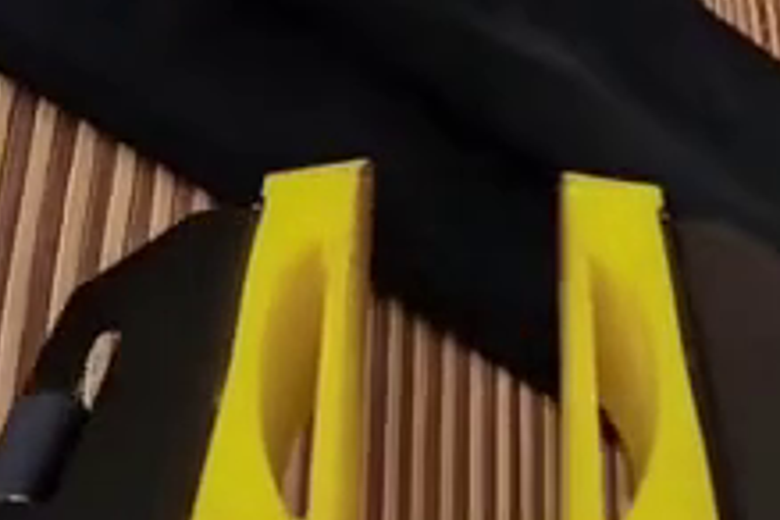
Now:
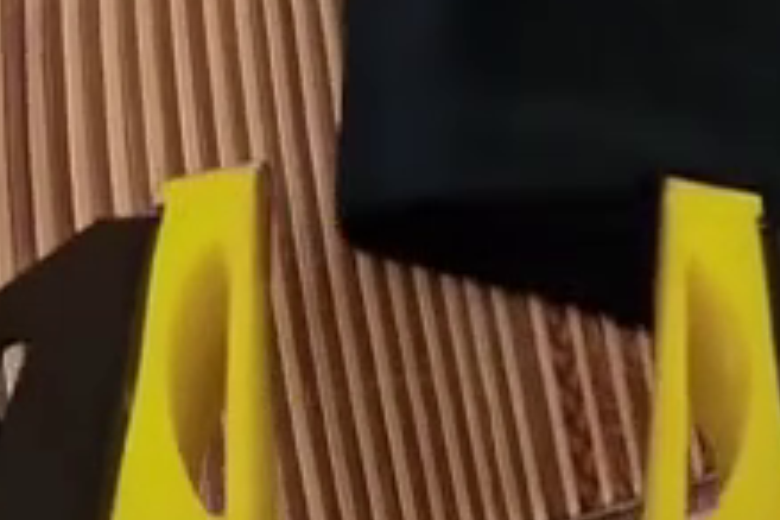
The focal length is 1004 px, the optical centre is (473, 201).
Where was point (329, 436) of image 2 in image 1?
out of view
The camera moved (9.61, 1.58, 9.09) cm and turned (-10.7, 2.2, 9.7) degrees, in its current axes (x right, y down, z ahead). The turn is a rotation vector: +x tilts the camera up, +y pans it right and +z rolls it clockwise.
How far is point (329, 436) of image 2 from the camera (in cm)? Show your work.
Same point in image 1: out of view, so can't triangulate
Estimated depth ≈ 20.1 cm
